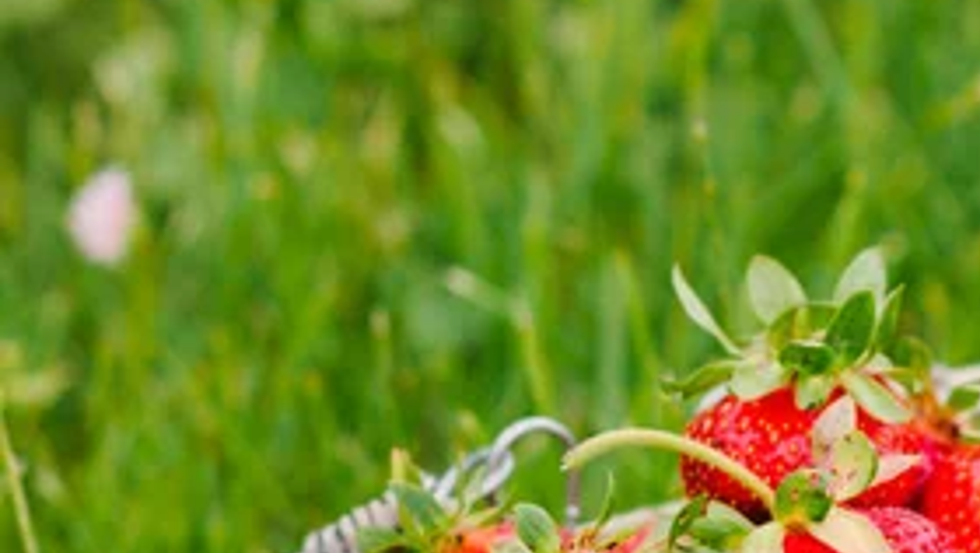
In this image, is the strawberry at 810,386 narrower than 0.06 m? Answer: yes
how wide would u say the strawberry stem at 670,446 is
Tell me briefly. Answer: Probably around 0.003 m.
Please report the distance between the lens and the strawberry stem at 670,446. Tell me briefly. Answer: Roughly 0.637 m.
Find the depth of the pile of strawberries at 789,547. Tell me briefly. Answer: Approximately 0.636 m.
